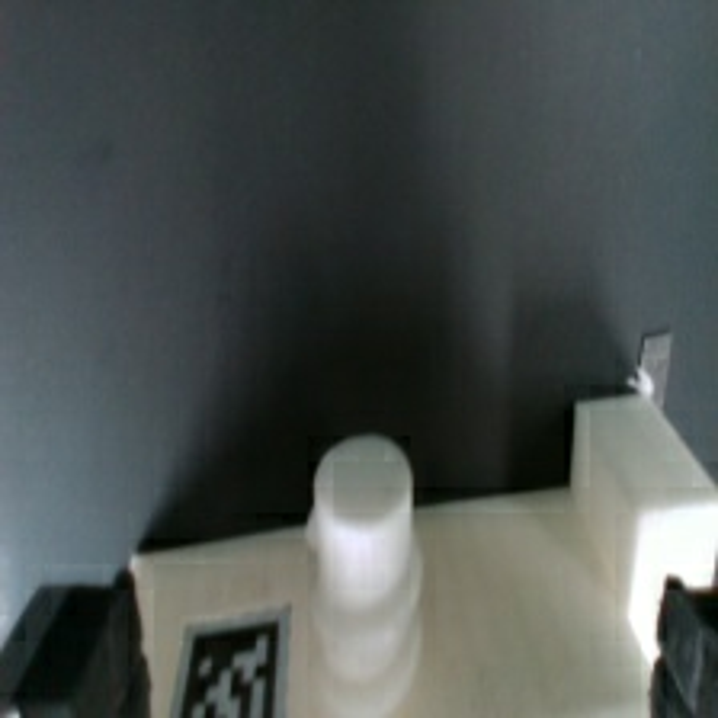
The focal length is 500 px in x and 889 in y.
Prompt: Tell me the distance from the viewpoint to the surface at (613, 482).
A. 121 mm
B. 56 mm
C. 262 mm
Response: A. 121 mm

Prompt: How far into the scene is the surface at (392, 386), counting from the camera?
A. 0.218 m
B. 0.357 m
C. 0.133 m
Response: C. 0.133 m

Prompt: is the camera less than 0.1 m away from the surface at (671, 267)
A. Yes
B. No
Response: B. No

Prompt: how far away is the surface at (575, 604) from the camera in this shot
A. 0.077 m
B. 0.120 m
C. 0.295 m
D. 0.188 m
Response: B. 0.120 m

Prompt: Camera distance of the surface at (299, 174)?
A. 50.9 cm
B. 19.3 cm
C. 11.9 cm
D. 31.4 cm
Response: C. 11.9 cm

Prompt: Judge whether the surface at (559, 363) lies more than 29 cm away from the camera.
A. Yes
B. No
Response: B. No

